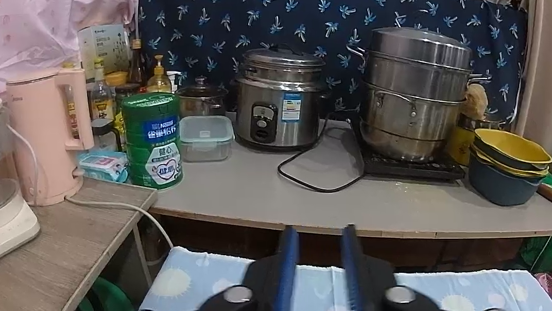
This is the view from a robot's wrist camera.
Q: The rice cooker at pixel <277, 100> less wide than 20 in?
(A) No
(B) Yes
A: (B) Yes
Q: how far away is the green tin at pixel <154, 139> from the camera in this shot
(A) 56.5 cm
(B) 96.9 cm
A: (A) 56.5 cm
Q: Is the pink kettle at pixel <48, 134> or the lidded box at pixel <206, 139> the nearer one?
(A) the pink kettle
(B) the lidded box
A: (A) the pink kettle
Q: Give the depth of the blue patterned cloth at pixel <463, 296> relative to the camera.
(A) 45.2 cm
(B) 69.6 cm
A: (A) 45.2 cm
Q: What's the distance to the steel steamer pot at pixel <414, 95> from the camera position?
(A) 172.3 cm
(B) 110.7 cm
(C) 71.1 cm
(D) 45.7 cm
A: (C) 71.1 cm
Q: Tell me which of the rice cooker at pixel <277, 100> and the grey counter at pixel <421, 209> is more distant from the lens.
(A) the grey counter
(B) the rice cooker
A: (B) the rice cooker
